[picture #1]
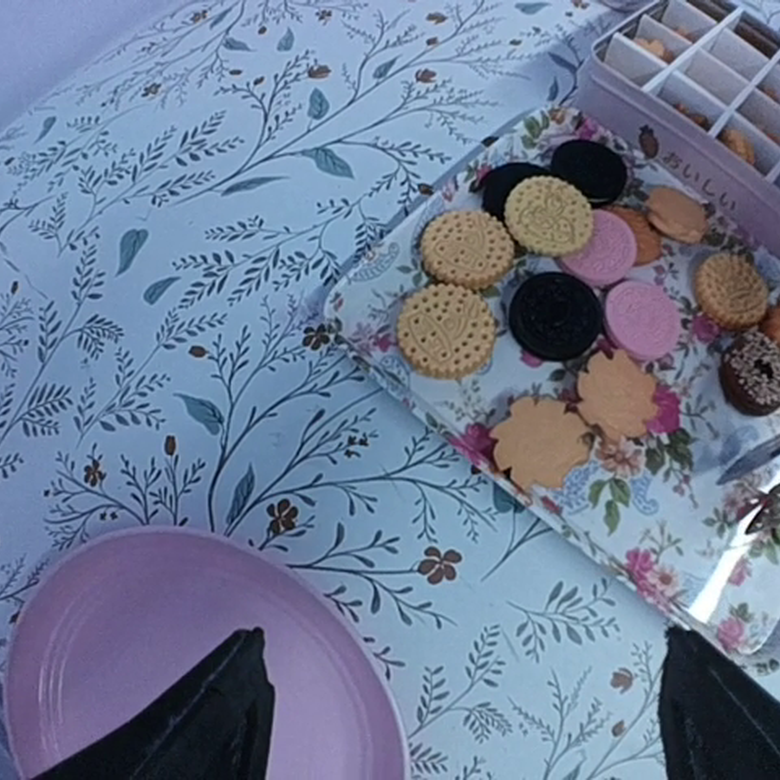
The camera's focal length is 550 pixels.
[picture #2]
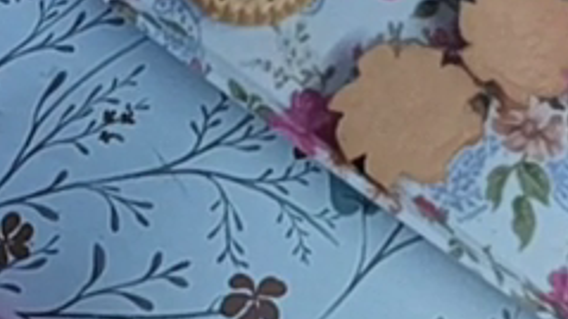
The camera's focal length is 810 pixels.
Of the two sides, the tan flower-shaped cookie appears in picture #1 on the right.
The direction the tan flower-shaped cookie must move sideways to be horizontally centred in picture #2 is left.
